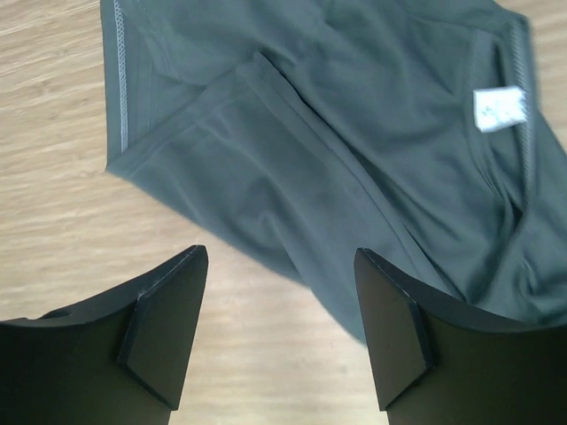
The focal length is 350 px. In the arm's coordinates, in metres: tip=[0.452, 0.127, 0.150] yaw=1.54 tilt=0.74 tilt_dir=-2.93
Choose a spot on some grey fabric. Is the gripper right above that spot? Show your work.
Grey fabric: pixel (304, 127)
Where the gripper would land: (317, 209)
Offset right in the image: about -0.010 m
Offset up in the image: about 0.063 m
Image right, in the arm's axes = (cos(yaw), sin(yaw)) = (cos(1.54), sin(1.54)) = (0.031, 1.000)
Image up, in the arm's axes = (-sin(yaw), cos(yaw)) = (-1.000, 0.031)
Move = offset right * image right + offset up * image up = -0.010 * (0.031, 1.000) + 0.063 * (-1.000, 0.031) = (-0.063, -0.008) m
Goal = tip + move = (0.452, 0.127) + (-0.063, -0.008) = (0.389, 0.119) m
Distance to move = sqrt((-0.063)^2 + (-0.008)^2) = 0.064 m
Lined up (within 0.02 m)? 0.064 >= 0.02, so no
